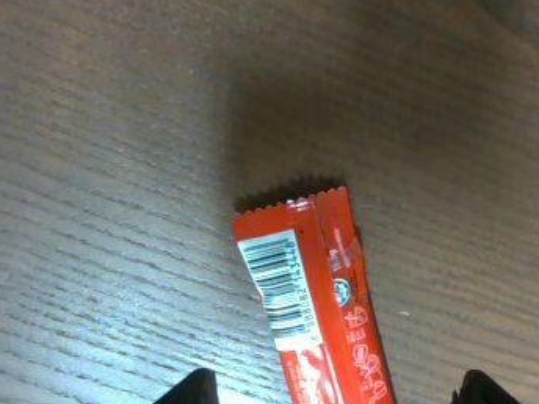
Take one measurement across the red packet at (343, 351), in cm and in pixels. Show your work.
Physical span: about 2.9 cm
Edges: (284, 366), (380, 342)
Apparent span = sqrt((380 - 284)^2 + (366 - 342)^2) = 99 px
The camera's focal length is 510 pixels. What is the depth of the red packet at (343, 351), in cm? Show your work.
Depth = focal length * physical span / apparent span = 510 * 2.9 / 99 = 14.9 cm
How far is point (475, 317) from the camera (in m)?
0.160
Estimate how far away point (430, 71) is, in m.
0.147
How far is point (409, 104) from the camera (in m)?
0.148
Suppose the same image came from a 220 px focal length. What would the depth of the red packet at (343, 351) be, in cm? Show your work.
Depth = focal length * physical span / apparent span = 220 * 2.9 / 99 = 6.4 cm
